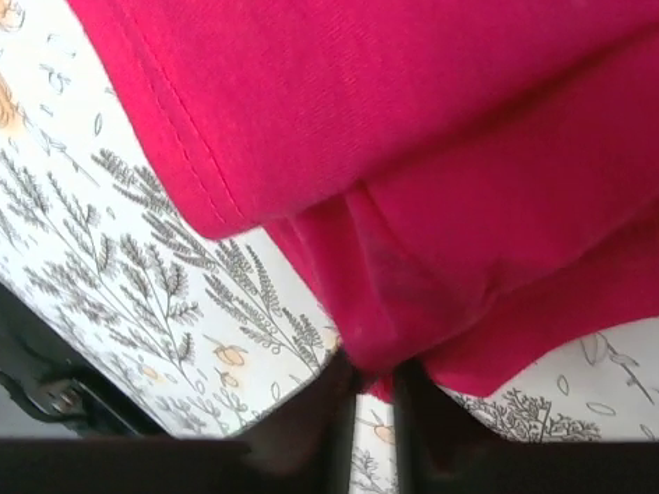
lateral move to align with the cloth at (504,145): 20 mm to the right.
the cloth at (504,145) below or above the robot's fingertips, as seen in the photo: Above.
